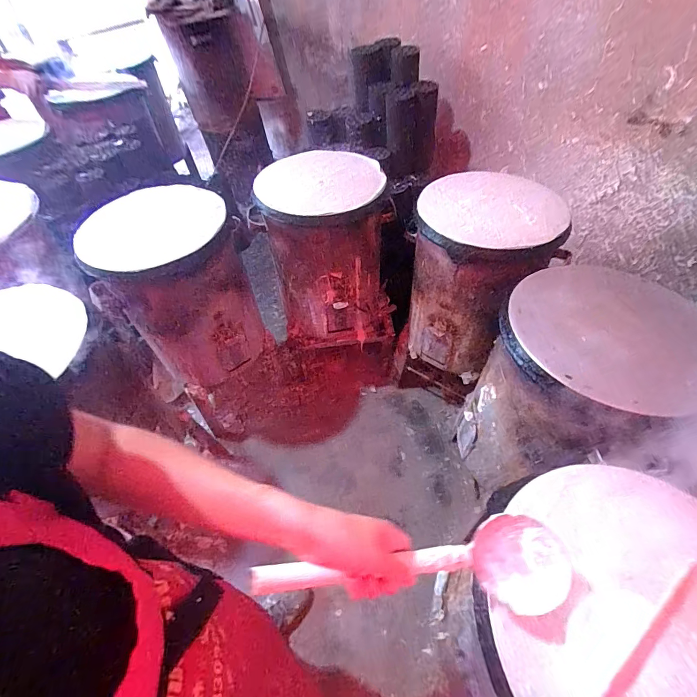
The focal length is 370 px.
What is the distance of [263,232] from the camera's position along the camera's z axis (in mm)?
1141

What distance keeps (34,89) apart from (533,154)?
1994mm

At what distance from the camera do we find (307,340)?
134.0 cm

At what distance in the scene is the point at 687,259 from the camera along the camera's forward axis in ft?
3.91

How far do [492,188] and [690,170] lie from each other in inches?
23.94

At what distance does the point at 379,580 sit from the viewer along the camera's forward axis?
0.35 meters

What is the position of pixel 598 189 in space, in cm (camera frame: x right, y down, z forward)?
(85.3, -54.2, 126.5)

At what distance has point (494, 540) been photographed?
1.403ft

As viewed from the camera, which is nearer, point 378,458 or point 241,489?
point 241,489

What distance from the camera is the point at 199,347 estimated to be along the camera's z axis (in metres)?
1.11

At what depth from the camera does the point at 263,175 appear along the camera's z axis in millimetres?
1091

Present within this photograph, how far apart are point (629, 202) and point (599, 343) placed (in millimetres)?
847

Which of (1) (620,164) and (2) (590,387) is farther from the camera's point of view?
(1) (620,164)

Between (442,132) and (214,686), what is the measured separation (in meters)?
1.76

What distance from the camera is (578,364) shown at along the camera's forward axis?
0.65 m

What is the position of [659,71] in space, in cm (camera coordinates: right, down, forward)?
(86.0, -76.8, 102.5)

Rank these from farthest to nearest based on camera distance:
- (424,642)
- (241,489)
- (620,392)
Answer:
(424,642), (620,392), (241,489)

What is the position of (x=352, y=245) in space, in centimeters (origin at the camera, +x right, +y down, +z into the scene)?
(1.0, -29.8, 106.7)

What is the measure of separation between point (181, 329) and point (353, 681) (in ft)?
3.54

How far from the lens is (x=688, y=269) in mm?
1206

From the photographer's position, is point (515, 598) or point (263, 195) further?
point (263, 195)

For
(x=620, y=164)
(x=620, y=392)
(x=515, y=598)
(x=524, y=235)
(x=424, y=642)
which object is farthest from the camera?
(x=620, y=164)

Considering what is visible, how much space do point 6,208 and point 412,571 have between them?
151.8 centimetres
